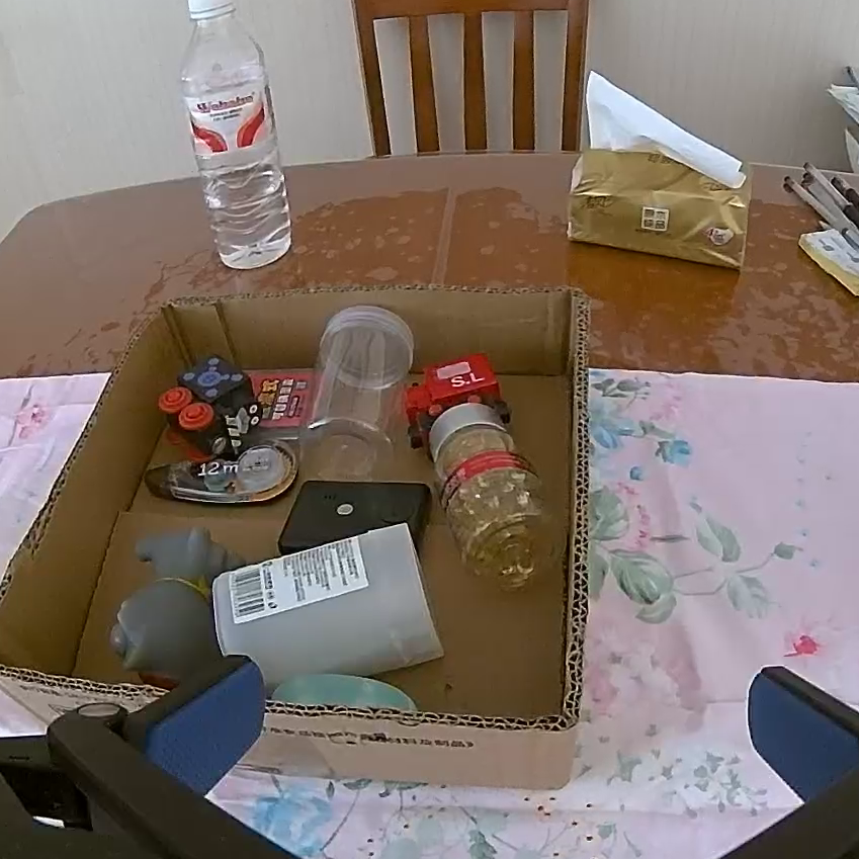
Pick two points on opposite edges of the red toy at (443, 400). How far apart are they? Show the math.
Real size ≈ 5.0 cm
Endpoints: (406, 411), (499, 386)
Apparent size = √((499 - 406)² + (411 - 386)²) = 96 px
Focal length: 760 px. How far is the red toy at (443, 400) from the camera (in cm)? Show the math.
Distance from the camera = focal length · real size / apparent size = 760 · 5.0 / 96 = 39.6 cm
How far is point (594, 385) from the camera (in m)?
0.449
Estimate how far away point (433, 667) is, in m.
0.326
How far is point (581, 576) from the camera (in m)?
0.280
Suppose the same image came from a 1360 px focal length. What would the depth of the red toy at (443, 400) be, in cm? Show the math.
Distance from the camera = focal length · real size / apparent size = 1360 · 5.0 / 96 = 70.8 cm
